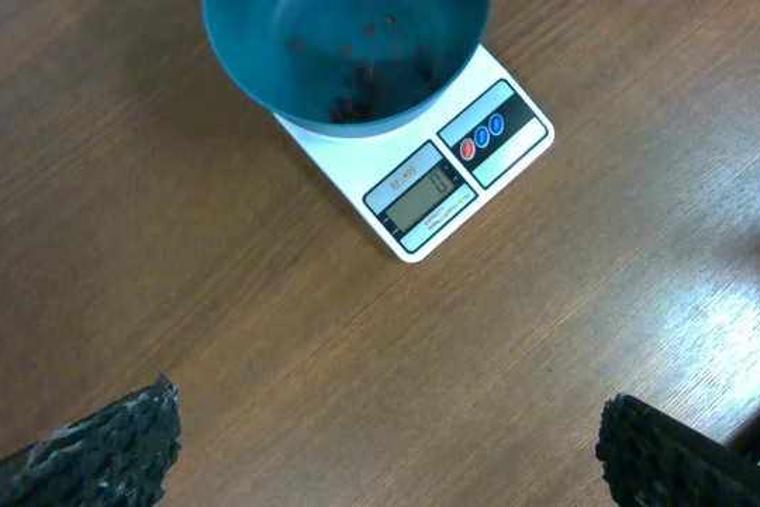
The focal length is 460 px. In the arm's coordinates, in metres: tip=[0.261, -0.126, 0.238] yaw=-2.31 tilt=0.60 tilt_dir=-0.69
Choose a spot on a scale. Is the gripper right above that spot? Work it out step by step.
Scale: at (417, 175)
Where the gripper would land: (405, 346)
Gap right in the picture ≈ 0.008 m
Gap up in the picture ≈ 0.125 m
Picture right, in the arm's axes = (cos(yaw), sin(yaw)) = (cos(-2.31), sin(-2.31)) = (-0.674, -0.739)
Picture up, in the arm's axes = (-sin(yaw), cos(yaw)) = (0.739, -0.674)
Move = gap right * picture right + gap up * picture up = 0.008 * (-0.674, -0.739) + 0.125 * (0.739, -0.674) = (0.087, -0.090) m
New position = tip + move = (0.261, -0.126) + (0.087, -0.090) = (0.348, -0.216) m
Distance to move = sqrt(0.087^2 + (-0.090)^2) = 0.125 m
Lined up (within 0.02 m)? 0.125 >= 0.02, so no
